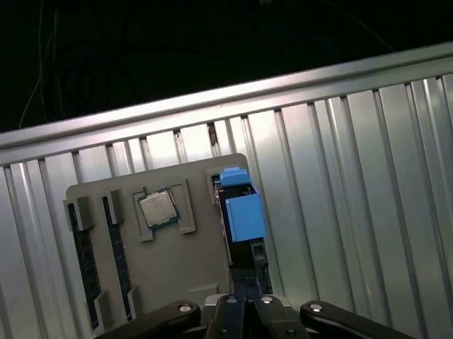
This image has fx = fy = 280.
Judging by eye, the processor chip is 30.1 cm from the camera.
The processor chip measures 3.5 cm across.
